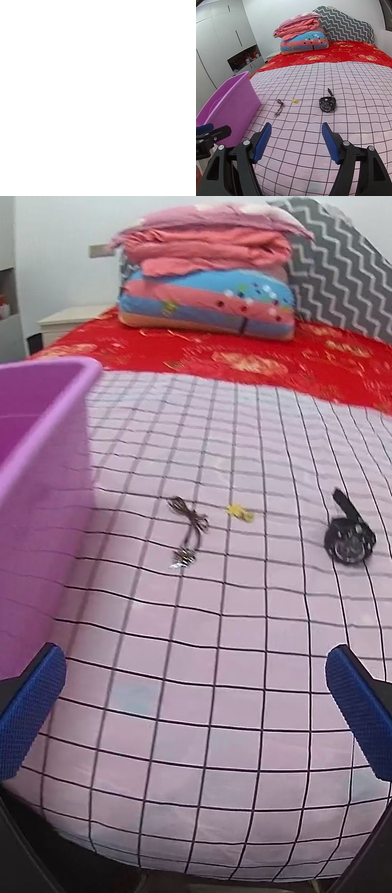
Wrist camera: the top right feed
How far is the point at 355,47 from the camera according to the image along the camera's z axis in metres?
0.961

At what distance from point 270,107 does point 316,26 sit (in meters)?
1.106

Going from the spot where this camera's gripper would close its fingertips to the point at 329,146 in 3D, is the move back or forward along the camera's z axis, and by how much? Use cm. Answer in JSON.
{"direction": "back", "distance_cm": 4.3}

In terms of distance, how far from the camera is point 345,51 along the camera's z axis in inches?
34.14

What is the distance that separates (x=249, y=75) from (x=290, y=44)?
140.3 cm

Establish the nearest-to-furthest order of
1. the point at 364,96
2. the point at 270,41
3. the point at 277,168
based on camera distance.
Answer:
the point at 277,168, the point at 364,96, the point at 270,41

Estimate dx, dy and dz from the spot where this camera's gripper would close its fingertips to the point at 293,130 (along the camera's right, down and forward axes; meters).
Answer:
(-0.008, 0.072, 0.184)

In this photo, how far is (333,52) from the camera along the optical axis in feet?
2.940

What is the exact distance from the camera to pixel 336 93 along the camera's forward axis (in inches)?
15.43

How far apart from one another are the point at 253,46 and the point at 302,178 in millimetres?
2784

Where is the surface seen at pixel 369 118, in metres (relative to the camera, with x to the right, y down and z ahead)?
(0.274, 0.071, 0.245)

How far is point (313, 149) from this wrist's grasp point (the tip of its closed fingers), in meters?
0.165

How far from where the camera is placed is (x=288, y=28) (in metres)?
0.959

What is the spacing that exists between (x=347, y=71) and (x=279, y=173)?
0.637 metres

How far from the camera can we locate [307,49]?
1.057m

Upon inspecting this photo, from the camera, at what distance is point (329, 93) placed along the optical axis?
16.07 inches

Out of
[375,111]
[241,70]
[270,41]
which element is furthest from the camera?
[270,41]

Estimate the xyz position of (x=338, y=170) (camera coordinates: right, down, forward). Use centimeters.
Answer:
(11.8, 19.3, 16.9)

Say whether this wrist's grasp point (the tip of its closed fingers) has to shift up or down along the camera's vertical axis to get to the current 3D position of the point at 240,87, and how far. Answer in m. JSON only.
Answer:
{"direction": "up", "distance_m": 0.089}

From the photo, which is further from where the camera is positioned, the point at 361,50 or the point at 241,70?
the point at 241,70

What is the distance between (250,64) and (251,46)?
49.4cm

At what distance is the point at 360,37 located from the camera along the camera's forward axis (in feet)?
3.508

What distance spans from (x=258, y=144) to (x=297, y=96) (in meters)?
0.379

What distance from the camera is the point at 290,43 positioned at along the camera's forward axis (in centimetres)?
104.6

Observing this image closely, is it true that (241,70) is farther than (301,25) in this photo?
Yes

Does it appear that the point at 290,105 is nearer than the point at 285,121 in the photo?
No

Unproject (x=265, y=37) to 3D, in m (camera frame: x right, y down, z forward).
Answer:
(-0.731, -1.542, 1.907)
